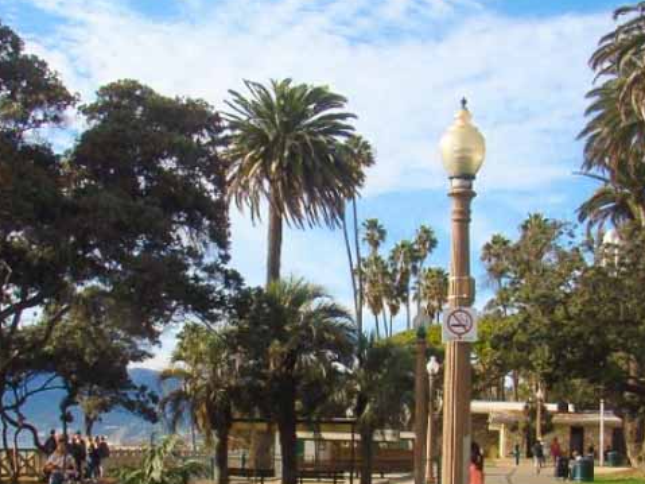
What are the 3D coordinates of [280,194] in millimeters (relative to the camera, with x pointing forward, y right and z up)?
(47738, -1654, 1854)

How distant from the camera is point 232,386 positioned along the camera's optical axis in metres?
36.2

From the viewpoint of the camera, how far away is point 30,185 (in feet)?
84.1

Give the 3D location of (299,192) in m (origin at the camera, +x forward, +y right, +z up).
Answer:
(47.79, -0.91, 1.96)

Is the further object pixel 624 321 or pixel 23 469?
pixel 23 469

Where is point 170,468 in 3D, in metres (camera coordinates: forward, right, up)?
(23.78, -3.02, -4.50)

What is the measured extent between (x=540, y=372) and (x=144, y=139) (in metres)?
11.9

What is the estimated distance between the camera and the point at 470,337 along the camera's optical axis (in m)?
11.1

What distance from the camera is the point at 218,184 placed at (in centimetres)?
3010

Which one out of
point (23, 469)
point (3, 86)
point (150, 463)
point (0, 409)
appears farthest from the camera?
point (23, 469)

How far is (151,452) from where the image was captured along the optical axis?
23925mm

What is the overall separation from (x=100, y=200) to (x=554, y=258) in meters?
12.5

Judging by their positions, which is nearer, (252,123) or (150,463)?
(150,463)

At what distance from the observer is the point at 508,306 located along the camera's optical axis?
3236 centimetres

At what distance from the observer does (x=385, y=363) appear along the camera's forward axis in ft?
121

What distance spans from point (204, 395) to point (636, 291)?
512 inches

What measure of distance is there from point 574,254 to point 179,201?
421 inches

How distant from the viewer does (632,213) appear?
204 feet

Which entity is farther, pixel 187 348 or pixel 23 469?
pixel 23 469

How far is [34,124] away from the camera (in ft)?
92.6

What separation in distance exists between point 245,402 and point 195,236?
8.64 metres

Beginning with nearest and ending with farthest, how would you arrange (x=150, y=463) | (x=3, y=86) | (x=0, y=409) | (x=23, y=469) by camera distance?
(x=150, y=463)
(x=3, y=86)
(x=0, y=409)
(x=23, y=469)

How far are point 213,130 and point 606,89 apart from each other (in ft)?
76.9
